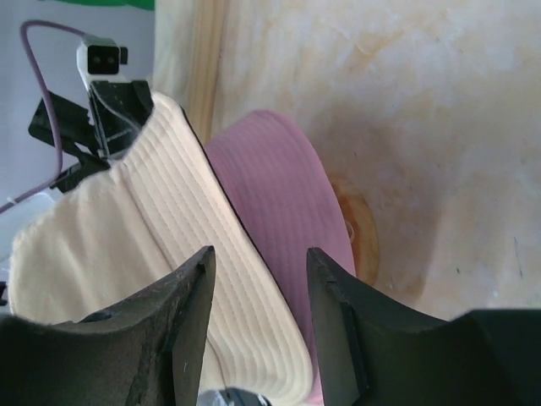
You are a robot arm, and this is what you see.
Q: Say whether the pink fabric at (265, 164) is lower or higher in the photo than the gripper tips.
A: The pink fabric at (265, 164) is higher in the photo.
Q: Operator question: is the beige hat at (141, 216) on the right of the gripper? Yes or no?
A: No.
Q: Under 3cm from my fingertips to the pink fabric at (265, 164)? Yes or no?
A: No.
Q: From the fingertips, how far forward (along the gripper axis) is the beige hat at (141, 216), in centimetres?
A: About 4cm along the axis.
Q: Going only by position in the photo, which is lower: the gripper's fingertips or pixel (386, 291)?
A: Pixel (386, 291) is lower in the photo.
